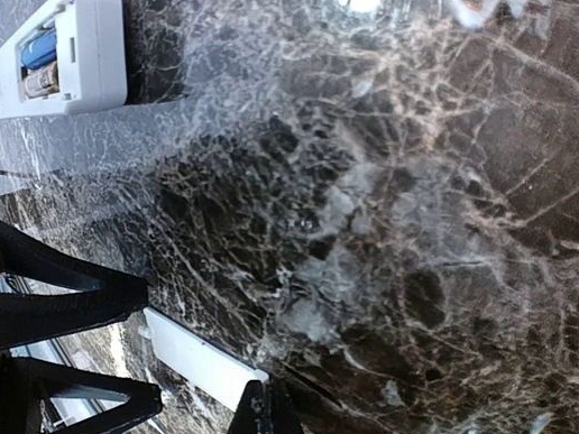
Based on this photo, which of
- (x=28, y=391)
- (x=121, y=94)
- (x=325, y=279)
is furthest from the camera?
(x=28, y=391)

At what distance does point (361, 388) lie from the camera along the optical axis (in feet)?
0.253

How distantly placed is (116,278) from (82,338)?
0.492 feet

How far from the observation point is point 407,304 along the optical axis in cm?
6.4

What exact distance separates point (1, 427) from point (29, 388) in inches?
0.97

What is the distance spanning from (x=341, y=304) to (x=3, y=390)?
0.154 meters

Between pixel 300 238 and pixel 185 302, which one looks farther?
pixel 185 302

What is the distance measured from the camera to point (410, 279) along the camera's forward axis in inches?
2.47

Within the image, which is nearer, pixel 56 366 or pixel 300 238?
pixel 300 238

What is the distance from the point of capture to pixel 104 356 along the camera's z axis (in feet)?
0.670

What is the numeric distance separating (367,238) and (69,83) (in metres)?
0.085

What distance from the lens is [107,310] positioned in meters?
0.112

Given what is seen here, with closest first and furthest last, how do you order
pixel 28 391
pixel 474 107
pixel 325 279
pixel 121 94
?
pixel 474 107 → pixel 325 279 → pixel 121 94 → pixel 28 391

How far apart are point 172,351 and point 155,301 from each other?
2.1 centimetres

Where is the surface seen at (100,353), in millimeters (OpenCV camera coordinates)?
(-116, 87, 209)

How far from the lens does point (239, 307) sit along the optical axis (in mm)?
96

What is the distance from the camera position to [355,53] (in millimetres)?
57

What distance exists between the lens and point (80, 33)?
8.1 centimetres

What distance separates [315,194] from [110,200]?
91 millimetres

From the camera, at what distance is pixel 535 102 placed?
4.2 centimetres

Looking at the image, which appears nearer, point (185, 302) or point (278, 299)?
point (278, 299)

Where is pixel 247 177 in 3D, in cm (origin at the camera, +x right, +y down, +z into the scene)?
(-0.9, -0.8, 8.0)

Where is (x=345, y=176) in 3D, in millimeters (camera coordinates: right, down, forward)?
(10, -7, 65)
